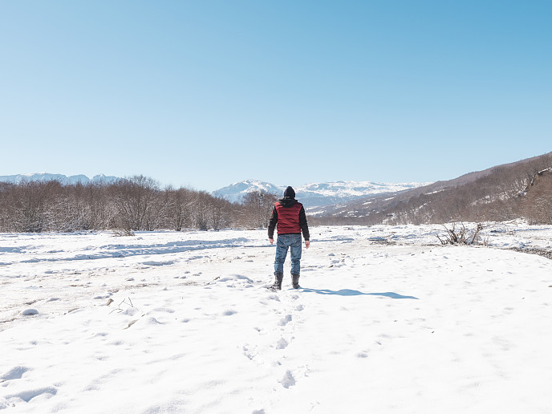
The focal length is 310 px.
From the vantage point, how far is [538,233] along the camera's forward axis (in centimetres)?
2635

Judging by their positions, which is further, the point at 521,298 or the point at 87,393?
the point at 521,298

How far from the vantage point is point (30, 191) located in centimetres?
3940

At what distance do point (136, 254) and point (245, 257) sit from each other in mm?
6735

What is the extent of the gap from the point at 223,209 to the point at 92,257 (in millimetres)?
50445

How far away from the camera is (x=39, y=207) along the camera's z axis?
126 ft

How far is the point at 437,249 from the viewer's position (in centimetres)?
1558

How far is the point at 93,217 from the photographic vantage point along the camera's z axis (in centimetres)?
4373

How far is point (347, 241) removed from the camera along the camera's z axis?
27.4m

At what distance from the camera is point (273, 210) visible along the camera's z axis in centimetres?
827

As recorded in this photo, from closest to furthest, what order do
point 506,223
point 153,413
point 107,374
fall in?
point 153,413 < point 107,374 < point 506,223

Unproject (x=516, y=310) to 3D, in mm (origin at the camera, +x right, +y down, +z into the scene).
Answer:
(4082, 1767, 5146)

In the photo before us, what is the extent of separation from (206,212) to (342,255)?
4506 cm

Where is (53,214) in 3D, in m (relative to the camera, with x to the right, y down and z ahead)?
(-27.40, 0.96, 39.67)

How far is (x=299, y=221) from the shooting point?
8.16m

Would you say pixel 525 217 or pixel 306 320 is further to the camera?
pixel 525 217

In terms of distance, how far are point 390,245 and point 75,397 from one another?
67.3ft

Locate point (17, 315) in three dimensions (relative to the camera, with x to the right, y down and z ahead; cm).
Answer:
(-467, 197, 583)

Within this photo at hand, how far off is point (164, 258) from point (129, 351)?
40.9ft

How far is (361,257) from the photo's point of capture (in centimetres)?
1405

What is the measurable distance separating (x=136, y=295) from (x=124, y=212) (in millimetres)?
41156

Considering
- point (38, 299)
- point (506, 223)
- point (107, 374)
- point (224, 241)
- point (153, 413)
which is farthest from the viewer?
point (506, 223)

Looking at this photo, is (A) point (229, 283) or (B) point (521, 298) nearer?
(B) point (521, 298)
